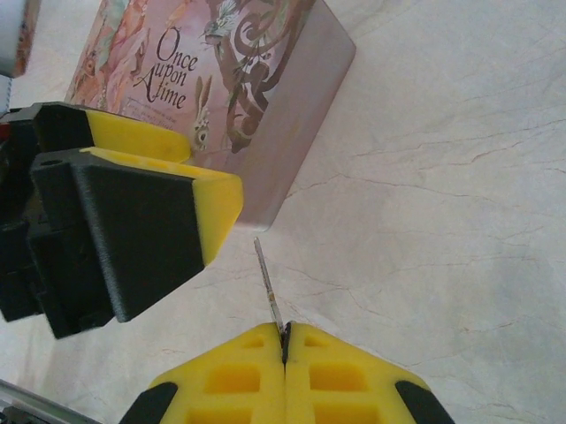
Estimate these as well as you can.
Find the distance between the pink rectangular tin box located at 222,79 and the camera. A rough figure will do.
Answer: 23 centimetres
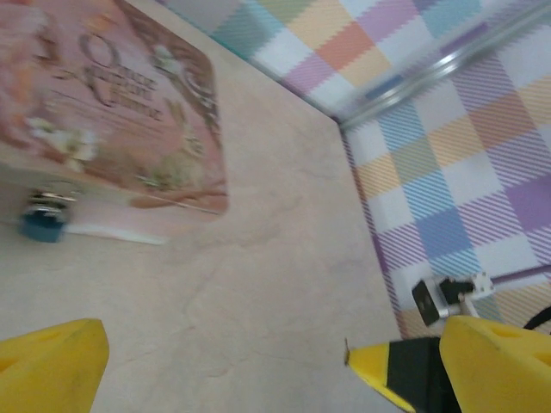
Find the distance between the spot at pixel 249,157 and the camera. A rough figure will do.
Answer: 48 centimetres
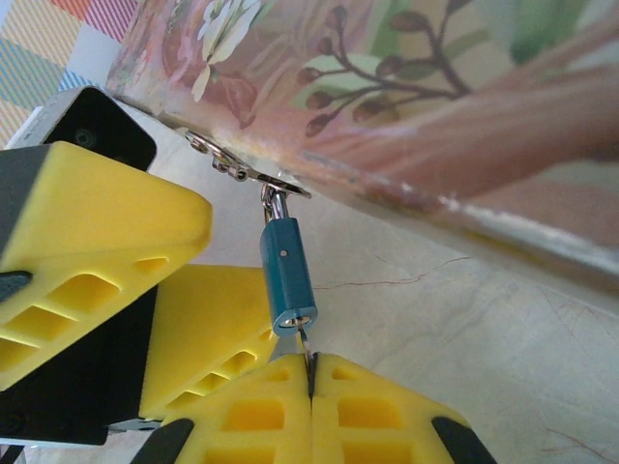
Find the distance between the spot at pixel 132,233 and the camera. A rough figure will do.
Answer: 8 centimetres
